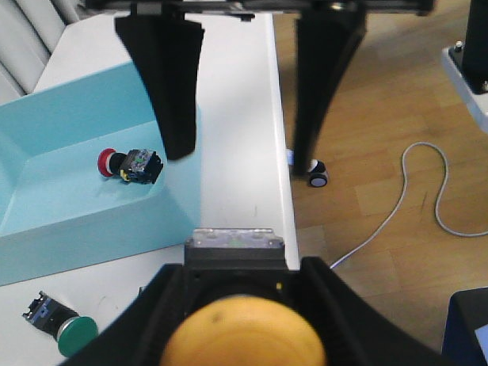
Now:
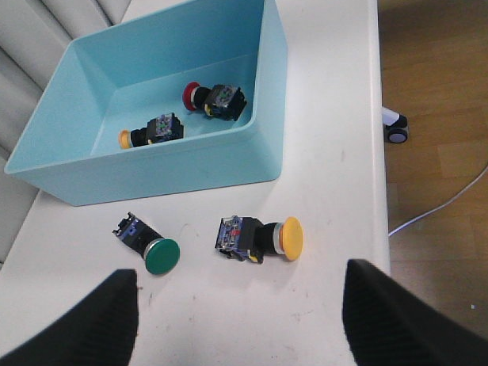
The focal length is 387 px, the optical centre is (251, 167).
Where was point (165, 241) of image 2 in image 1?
[80, 319]
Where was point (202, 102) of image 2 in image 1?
[118, 168]
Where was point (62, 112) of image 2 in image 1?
out of view
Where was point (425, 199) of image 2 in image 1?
[349, 238]
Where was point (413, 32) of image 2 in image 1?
hidden
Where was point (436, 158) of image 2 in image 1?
[354, 198]
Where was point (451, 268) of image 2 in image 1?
[380, 303]
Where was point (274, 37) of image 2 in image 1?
hidden
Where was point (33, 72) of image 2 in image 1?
out of view
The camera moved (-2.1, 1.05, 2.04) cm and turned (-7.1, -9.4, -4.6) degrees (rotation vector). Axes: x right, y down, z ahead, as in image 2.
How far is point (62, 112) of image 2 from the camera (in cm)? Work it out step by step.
In image 1: out of view, so can't triangulate
Depth ≈ 49.7 cm
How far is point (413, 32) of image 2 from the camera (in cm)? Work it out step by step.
In image 1: hidden, so can't triangulate
Depth ≈ 142.7 cm
